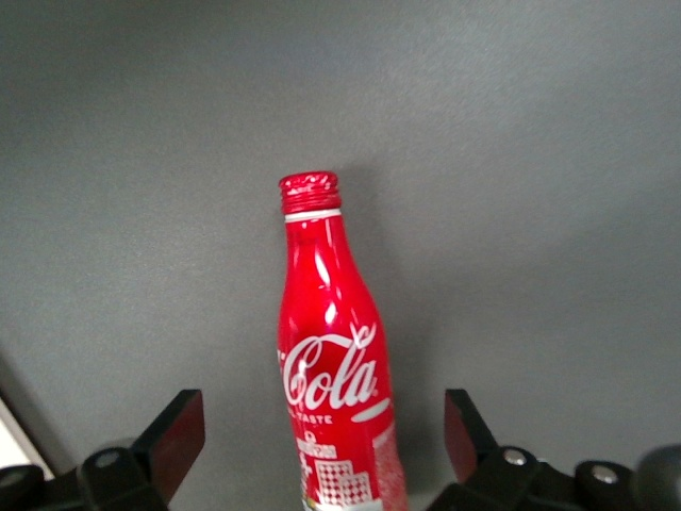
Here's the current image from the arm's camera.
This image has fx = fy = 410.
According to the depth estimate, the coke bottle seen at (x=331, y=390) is seven inches from the camera.
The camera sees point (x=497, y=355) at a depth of nine inches.
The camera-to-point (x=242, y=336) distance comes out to nine inches.
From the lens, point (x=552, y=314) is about eight inches away.
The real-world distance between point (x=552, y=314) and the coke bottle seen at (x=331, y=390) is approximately five inches.
